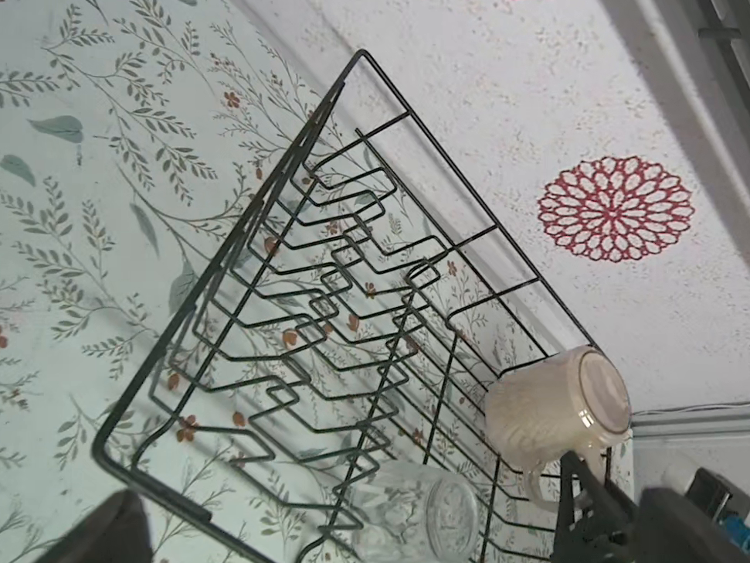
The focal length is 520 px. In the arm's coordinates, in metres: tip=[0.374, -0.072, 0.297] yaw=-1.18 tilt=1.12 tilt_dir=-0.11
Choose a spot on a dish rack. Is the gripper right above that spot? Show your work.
Dish rack: at (368, 301)
Going straight down, the gripper lands at: (4, 502)
Error right in the picture ~ 0.257 m
Error up in the picture ~ 0.160 m
Picture right, in the arm's axes = (cos(yaw), sin(yaw)) = (cos(-1.18), sin(-1.18)) = (0.381, -0.925)
Picture up, in the arm's axes = (-sin(yaw), cos(yaw)) = (0.925, 0.381)
Move = error right * picture right + error up * picture up = 0.257 * (0.381, -0.925) + 0.160 * (0.925, 0.381) = (0.246, -0.177) m
Goal = tip + move = (0.374, -0.072) + (0.246, -0.177) = (0.620, -0.249) m
Length of the move = sqrt(0.246**2 + (-0.177)**2) = 0.303 m
Lined up (within 0.02 m)? 0.303 >= 0.02, so no
